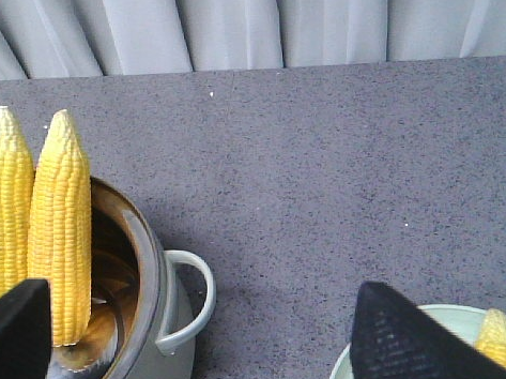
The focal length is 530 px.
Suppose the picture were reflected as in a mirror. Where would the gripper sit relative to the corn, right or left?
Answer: left
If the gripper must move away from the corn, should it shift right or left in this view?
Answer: right
